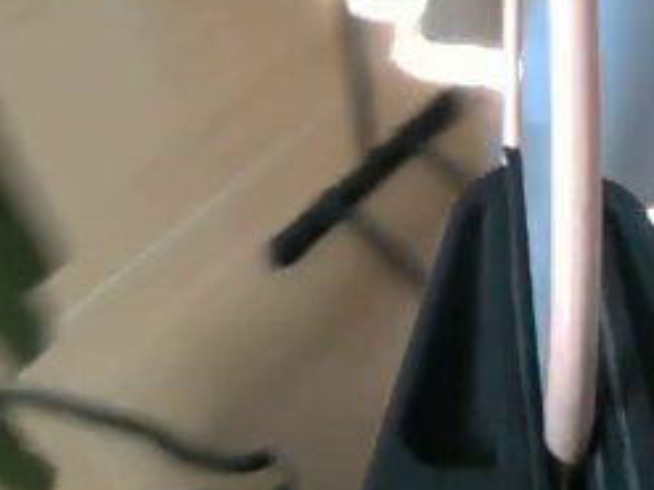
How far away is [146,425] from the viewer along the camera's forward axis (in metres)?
1.132

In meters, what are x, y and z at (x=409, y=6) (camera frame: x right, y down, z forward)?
(0.125, -0.351, 1.263)

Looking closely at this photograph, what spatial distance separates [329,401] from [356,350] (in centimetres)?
7.3

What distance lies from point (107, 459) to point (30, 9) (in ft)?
2.455

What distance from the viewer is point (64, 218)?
1.288 m

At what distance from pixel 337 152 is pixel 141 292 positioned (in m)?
0.330

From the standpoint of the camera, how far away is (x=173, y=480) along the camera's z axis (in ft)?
3.606

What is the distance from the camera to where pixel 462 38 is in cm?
122.3

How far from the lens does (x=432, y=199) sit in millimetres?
1209

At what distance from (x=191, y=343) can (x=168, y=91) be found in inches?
16.00

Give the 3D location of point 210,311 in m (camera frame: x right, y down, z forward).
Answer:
(-0.146, 0.088, 1.189)

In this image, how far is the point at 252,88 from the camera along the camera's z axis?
1.333 meters

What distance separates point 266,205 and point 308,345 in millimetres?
220

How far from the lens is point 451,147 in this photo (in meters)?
1.236

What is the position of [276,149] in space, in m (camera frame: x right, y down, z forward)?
(-0.066, -0.138, 1.281)

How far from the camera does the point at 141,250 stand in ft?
4.077

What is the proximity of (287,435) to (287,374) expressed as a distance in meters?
0.079

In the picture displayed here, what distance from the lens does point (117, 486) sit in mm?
1107
